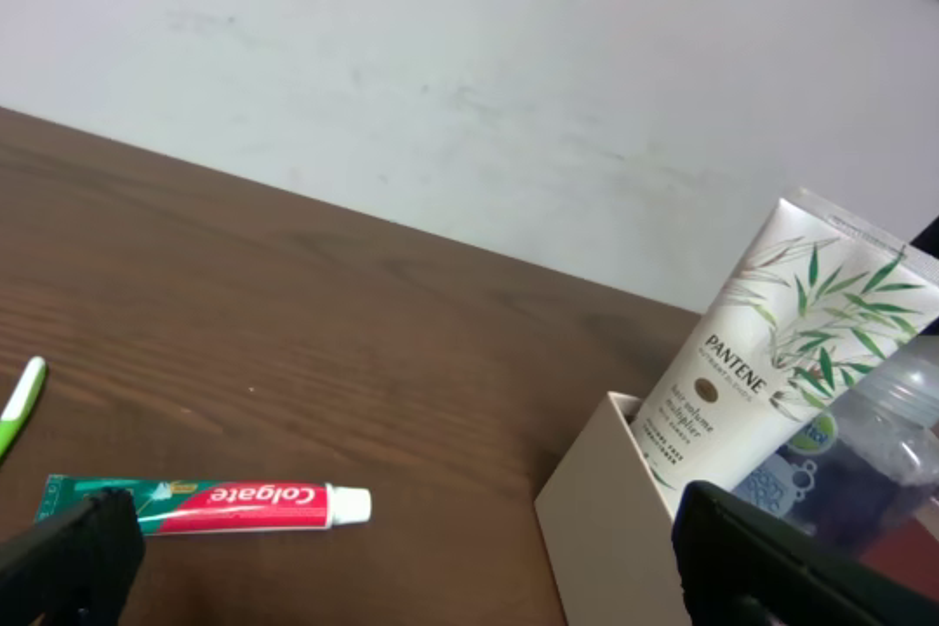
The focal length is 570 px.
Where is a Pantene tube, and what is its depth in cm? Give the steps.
Pixel: (832, 294)
Endpoints: (638, 443), (887, 235)
Size in pixels = √((887 - 638)² + (443 - 235)²) = 324 px
Physical size ≈ 12.8 cm
Distance from the camera = focal length · physical size / size in pixels = 570 · 12.8 / 324 = 22.5 cm
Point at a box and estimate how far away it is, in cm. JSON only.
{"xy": [604, 515], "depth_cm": 27.5}
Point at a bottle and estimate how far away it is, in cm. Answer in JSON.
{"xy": [847, 479], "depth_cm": 23.6}
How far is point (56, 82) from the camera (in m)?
0.549
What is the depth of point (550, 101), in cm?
55.0
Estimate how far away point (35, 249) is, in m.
0.390
